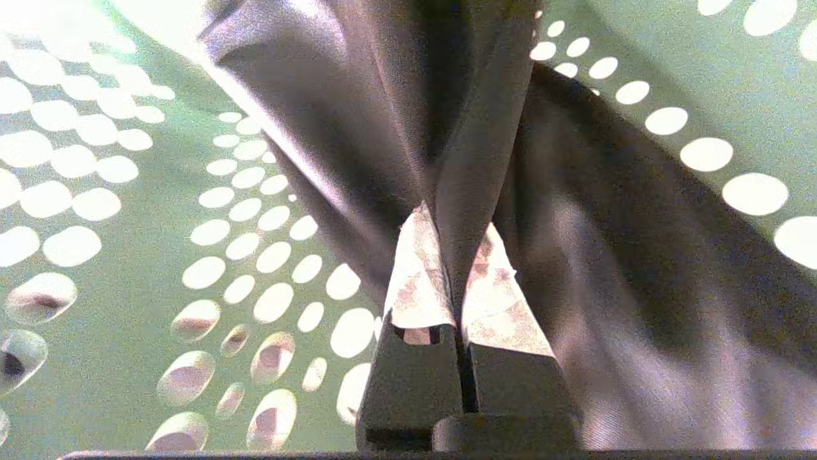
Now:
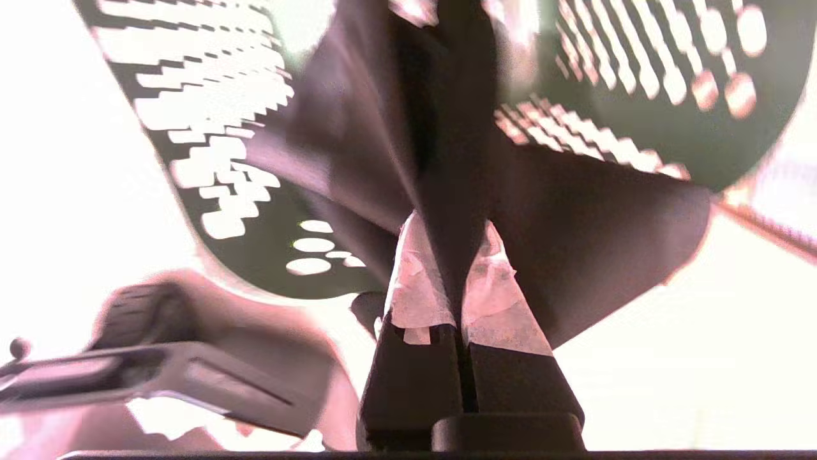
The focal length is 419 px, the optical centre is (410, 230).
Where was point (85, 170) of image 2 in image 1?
out of view
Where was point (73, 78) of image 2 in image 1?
out of view
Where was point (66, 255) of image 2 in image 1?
out of view
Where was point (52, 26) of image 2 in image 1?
out of view
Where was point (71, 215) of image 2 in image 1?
out of view
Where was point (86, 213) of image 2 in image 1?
out of view
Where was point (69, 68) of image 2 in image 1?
out of view
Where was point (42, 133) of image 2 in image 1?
out of view
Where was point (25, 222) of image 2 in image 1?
out of view
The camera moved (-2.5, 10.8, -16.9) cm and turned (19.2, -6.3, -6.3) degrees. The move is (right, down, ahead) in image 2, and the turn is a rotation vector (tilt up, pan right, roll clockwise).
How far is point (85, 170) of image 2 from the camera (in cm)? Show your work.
Same point in image 1: out of view, so can't triangulate
Estimated depth ≈ 52.6 cm
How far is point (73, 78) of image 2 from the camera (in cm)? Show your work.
Same point in image 1: out of view, so can't triangulate
Estimated depth ≈ 48.2 cm
